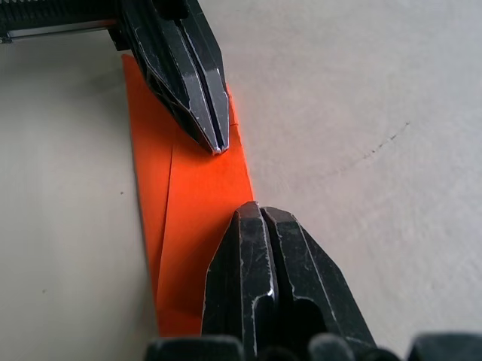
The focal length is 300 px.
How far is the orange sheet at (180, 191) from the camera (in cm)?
11.2
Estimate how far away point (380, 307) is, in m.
0.09
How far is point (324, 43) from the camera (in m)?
0.15
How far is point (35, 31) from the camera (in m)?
0.11
